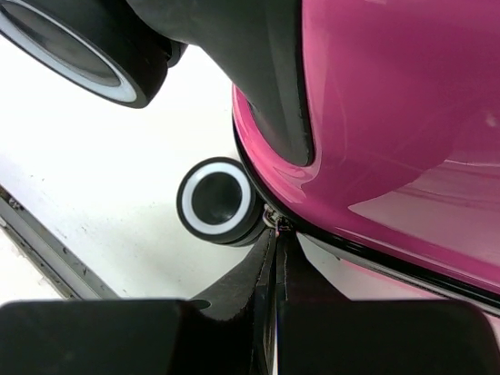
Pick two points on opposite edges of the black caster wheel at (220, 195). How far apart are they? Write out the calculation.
Physical span: about 5.5 cm
Endpoints: (220, 158), (220, 244)
Apparent span = 244 - 158 = 86 px
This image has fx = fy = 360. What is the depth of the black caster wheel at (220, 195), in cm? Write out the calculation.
Depth = focal length * physical span / apparent span = 360 * 5.5 / 86 = 23.0 cm
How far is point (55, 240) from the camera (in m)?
0.28
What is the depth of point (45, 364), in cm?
3.0
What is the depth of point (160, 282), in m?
0.26
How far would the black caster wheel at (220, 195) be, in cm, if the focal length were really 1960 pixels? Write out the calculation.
Depth = focal length * physical span / apparent span = 1960 * 5.5 / 86 = 125.3 cm
